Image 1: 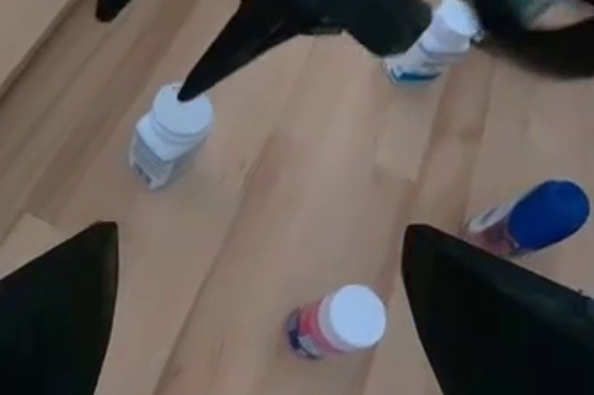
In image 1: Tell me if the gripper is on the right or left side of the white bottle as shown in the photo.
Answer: Right
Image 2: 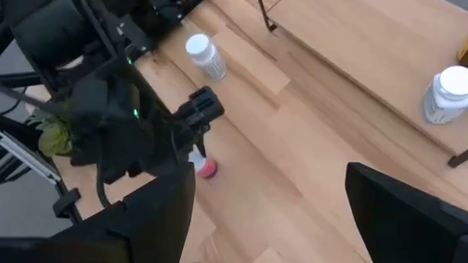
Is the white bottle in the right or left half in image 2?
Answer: Right
